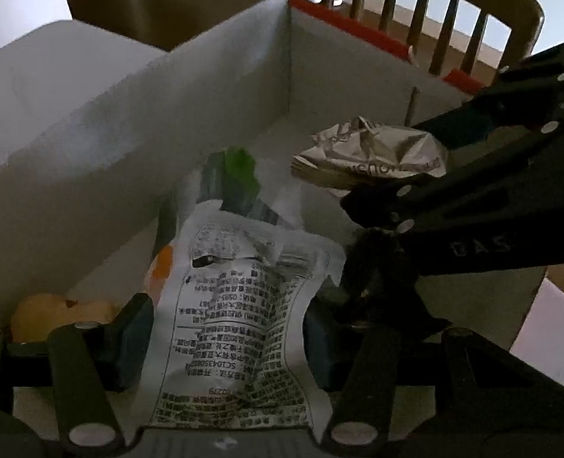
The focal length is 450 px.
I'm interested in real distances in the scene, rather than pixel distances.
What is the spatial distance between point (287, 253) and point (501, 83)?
128mm

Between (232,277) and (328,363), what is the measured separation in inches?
2.63

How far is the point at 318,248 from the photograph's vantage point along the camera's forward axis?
18.8 centimetres

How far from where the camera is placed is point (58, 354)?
0.085m

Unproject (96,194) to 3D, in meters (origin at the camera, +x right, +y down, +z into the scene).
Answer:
(-0.104, -0.019, 0.235)

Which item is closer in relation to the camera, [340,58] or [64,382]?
[64,382]

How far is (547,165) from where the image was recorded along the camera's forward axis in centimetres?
11.4

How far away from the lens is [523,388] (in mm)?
70

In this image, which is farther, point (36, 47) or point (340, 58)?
point (36, 47)

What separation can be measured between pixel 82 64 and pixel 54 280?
26.6 centimetres

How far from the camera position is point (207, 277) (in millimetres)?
163

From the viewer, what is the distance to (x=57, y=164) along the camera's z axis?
0.202m

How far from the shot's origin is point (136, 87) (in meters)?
0.218

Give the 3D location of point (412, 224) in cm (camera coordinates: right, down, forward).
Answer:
(4.4, -0.1, 14.5)

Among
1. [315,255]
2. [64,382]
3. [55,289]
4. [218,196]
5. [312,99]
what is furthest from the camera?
[312,99]

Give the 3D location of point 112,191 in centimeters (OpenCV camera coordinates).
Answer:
(-9.8, -2.1, 24.5)

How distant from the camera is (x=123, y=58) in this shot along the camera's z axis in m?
0.405

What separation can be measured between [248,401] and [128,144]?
162 millimetres

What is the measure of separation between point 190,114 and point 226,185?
0.227 feet

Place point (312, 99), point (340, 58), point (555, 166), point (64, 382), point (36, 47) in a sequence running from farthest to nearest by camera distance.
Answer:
point (36, 47), point (312, 99), point (340, 58), point (555, 166), point (64, 382)

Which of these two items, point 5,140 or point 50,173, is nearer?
point 50,173

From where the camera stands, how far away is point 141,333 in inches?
4.92

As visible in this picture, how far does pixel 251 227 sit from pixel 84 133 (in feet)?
0.330
